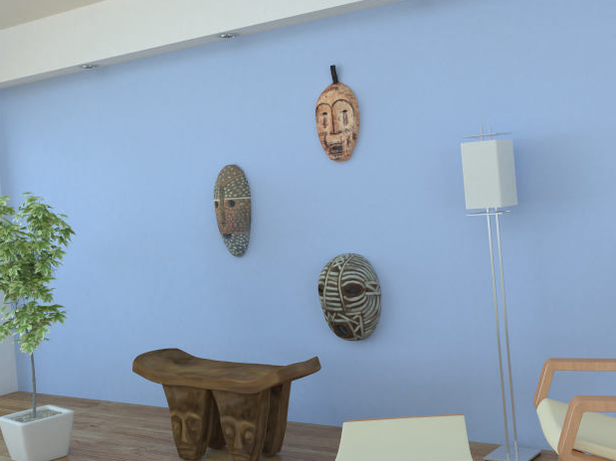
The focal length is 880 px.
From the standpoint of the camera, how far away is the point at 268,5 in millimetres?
4614

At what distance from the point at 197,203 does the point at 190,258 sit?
35 cm

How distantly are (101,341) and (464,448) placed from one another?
354 centimetres

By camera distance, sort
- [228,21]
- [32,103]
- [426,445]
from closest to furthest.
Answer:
1. [426,445]
2. [228,21]
3. [32,103]

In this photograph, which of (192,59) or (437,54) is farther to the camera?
(192,59)

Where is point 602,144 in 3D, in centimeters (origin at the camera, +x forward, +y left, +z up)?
(382, -129, 38)

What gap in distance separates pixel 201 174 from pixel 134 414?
5.08ft

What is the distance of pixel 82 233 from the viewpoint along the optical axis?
5.99 meters

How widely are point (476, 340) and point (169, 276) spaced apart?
209cm

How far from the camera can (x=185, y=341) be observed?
18.0ft

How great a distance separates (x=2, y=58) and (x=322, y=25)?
2.56 m

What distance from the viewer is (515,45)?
4017 millimetres

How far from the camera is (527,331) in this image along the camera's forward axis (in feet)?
13.5

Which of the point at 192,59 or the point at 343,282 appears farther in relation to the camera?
the point at 192,59

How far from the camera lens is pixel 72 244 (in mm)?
6068

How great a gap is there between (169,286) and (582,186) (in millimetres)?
2705

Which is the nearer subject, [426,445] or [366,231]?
[426,445]

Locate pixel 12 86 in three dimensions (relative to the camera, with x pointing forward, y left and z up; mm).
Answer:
(6321, 2107, 1028)

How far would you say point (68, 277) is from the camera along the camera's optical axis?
6124mm

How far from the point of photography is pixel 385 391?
182 inches

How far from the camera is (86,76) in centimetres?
584

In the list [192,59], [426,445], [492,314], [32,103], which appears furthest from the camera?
[32,103]

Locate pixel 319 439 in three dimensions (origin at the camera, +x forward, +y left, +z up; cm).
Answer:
(463, -6, -108)
